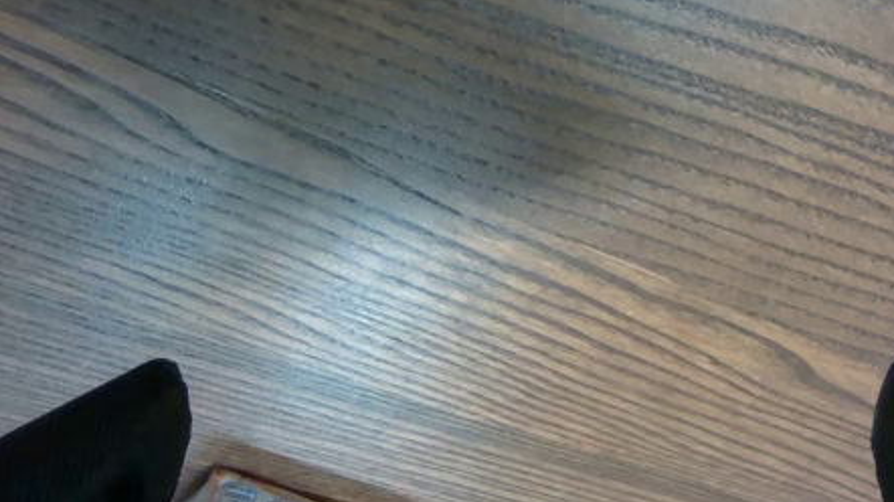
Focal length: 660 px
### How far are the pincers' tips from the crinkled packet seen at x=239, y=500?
15.8 centimeters

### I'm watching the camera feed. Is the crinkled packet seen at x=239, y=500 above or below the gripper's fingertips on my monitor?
below

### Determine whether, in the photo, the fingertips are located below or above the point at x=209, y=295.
below

